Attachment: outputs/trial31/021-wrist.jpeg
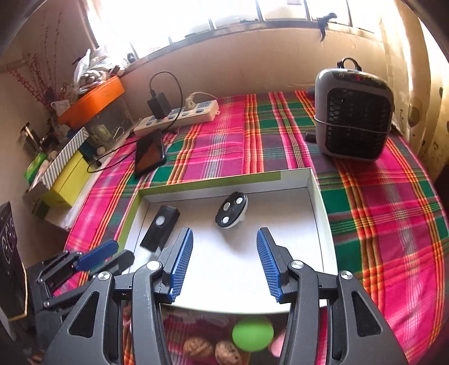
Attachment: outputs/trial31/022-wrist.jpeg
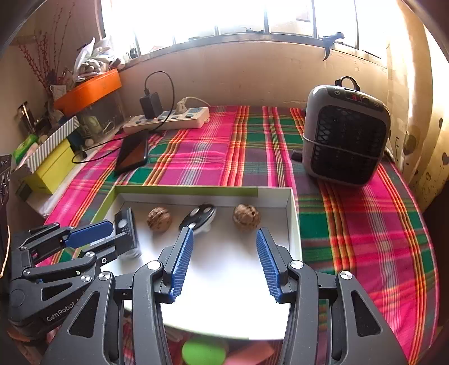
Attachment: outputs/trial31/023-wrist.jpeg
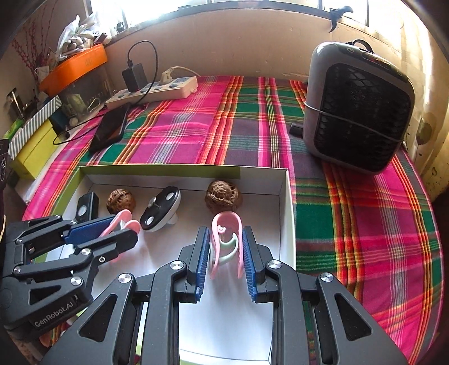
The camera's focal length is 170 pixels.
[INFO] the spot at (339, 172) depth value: 16.5 cm
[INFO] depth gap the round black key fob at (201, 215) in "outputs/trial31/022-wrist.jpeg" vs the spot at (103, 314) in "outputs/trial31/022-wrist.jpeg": 14.3 cm
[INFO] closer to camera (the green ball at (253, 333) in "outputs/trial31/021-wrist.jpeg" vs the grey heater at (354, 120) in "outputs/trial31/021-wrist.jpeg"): the green ball
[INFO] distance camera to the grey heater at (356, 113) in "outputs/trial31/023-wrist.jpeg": 11.0 cm
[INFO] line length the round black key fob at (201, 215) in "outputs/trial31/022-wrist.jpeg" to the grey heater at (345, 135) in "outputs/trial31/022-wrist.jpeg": 19.4 cm
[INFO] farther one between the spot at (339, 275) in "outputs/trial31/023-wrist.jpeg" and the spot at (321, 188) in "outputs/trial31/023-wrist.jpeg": the spot at (321, 188) in "outputs/trial31/023-wrist.jpeg"
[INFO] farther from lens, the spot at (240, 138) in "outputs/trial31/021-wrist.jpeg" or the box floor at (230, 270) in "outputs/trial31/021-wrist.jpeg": the spot at (240, 138) in "outputs/trial31/021-wrist.jpeg"
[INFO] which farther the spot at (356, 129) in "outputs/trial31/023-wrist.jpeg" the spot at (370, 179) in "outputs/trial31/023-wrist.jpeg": the spot at (370, 179) in "outputs/trial31/023-wrist.jpeg"
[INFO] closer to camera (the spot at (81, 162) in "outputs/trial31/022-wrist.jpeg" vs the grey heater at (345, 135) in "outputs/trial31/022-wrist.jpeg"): the grey heater at (345, 135) in "outputs/trial31/022-wrist.jpeg"
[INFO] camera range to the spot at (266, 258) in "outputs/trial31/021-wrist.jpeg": 9.3 cm
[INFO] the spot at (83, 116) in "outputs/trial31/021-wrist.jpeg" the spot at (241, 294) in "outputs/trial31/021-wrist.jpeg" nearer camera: the spot at (241, 294) in "outputs/trial31/021-wrist.jpeg"
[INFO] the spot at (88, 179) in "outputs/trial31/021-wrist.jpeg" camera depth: 41.3 cm
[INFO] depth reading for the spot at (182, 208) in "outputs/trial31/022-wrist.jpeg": 21.9 cm
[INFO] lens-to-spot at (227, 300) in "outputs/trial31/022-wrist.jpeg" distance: 13.8 cm
